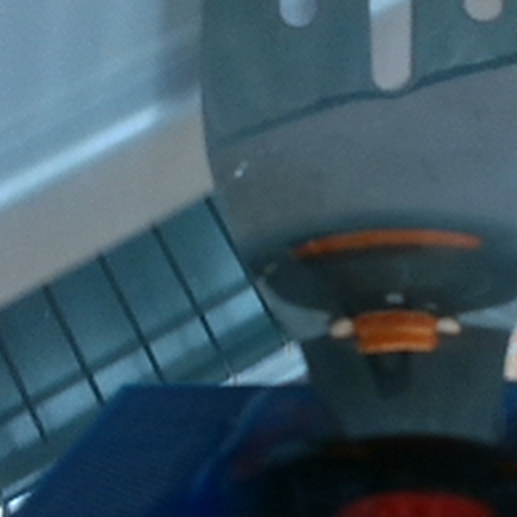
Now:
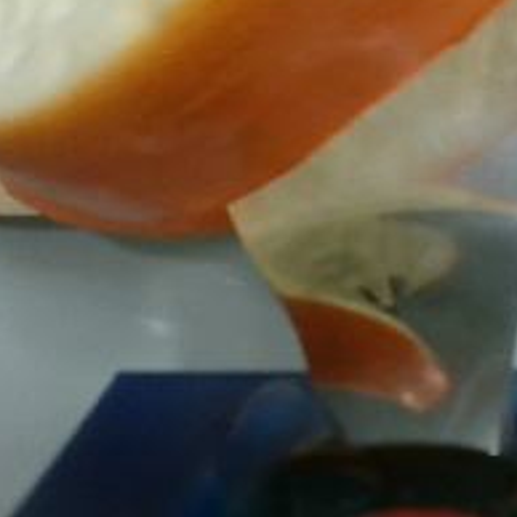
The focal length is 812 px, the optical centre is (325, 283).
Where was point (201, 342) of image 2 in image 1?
out of view
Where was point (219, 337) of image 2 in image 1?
out of view
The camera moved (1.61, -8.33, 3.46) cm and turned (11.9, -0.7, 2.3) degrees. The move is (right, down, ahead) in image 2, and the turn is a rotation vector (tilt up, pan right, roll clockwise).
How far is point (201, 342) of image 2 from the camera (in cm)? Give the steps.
Same point in image 1: out of view, so can't triangulate
Depth by eye ≈ 13.5 cm
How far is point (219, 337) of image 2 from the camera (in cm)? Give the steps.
Same point in image 1: out of view, so can't triangulate
Depth by eye ≈ 13.6 cm
